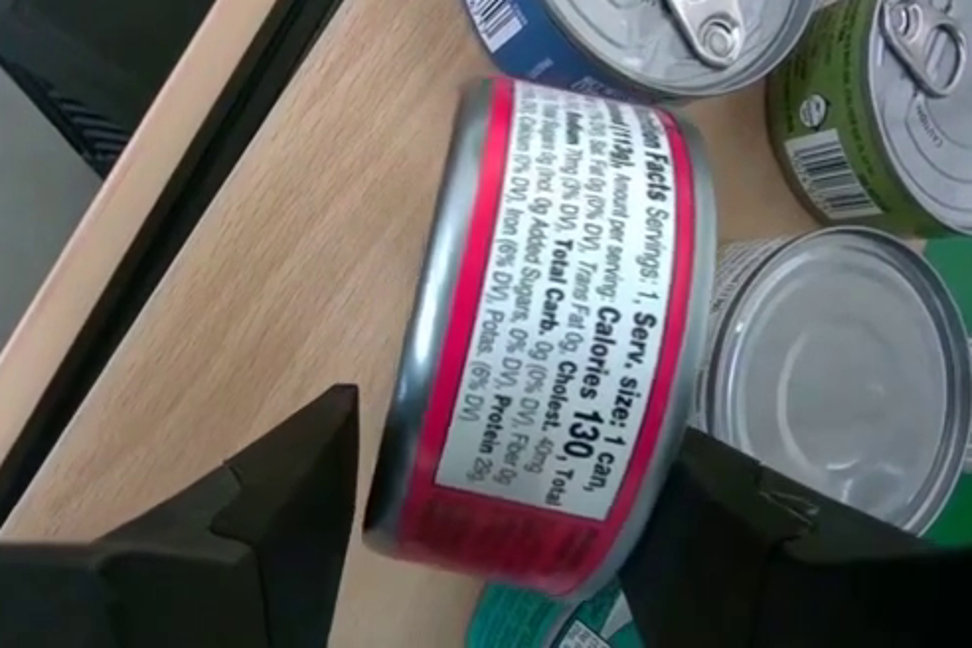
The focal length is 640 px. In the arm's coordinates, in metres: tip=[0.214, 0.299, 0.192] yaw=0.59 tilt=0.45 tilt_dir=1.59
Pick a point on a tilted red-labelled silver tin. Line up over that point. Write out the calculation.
Tilted red-labelled silver tin: at (548, 340)
Spot straight below the gripper: (473, 409)
Offset right in the image ≈ -0.006 m (measured parallel to the ground, though from here the point appears right of the landing spot)
Offset up in the image ≈ 0.013 m
Image right, in the arm's axes = (cos(yaw), sin(yaw)) = (cos(0.59), sin(0.59)) = (0.831, 0.556)
Image up, in the arm's axes = (-sin(yaw), cos(yaw)) = (-0.556, 0.831)
Move = offset right × image right + offset up × image up = -0.006 × (0.831, 0.556) + 0.013 × (-0.556, 0.831) = (-0.012, 0.007) m
Target = tip + move = (0.214, 0.299) + (-0.012, 0.007) = (0.202, 0.306) m
Length of the move = √((-0.012)² + 0.007²) = 0.014 m
Lined up before the move (within 0.02 m)? 0.014 < 0.02, so yes
